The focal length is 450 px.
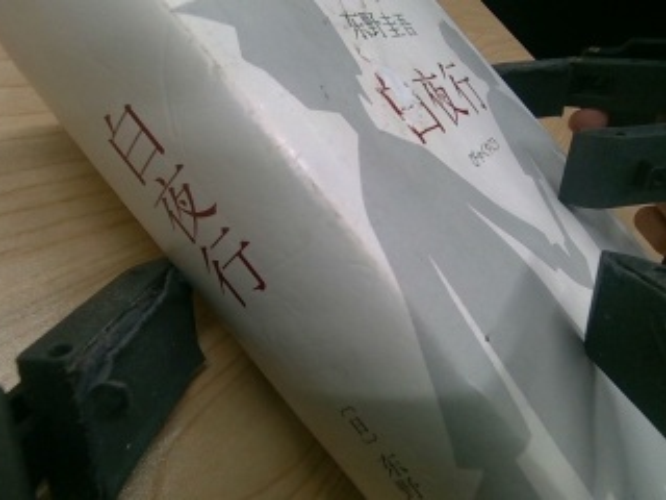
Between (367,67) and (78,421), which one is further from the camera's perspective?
(367,67)

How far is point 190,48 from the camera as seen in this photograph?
6.5 cm

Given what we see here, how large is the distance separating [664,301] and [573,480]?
3.2cm

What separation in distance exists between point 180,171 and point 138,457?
0.04 meters

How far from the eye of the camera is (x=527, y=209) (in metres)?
0.11

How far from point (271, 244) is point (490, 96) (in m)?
0.10

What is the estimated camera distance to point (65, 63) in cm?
7.2

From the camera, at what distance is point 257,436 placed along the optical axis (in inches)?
3.84

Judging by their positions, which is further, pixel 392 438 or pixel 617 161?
pixel 617 161

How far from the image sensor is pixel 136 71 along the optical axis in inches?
2.66

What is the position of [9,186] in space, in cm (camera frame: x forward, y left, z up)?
(9.8, 7.0, 1.4)

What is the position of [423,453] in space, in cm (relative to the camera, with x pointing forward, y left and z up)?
(6.9, -1.4, -3.1)

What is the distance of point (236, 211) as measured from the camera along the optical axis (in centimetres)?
6.8

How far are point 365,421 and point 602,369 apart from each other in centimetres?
5.0

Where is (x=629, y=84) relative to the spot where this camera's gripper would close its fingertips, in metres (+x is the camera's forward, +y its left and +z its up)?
(0.067, -0.108, 0.074)

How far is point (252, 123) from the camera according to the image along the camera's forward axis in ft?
0.21

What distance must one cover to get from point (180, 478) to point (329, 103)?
0.243ft

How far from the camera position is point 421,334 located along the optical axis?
6.6 cm

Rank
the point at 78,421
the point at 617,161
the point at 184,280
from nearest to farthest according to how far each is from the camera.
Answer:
the point at 78,421 → the point at 184,280 → the point at 617,161

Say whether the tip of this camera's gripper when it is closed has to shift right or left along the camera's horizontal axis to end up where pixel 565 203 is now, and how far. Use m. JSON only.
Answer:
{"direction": "right", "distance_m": 0.054}

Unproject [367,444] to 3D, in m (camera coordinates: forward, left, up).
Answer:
(0.073, -0.006, -0.032)

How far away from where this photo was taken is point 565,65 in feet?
0.60

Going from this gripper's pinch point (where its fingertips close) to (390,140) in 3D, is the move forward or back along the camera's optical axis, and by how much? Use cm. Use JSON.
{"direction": "back", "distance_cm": 2.9}

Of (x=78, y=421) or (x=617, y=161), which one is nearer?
(x=78, y=421)

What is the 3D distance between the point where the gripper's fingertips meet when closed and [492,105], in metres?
0.06

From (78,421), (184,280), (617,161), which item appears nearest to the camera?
(78,421)

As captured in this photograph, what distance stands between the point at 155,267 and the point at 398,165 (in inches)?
1.85
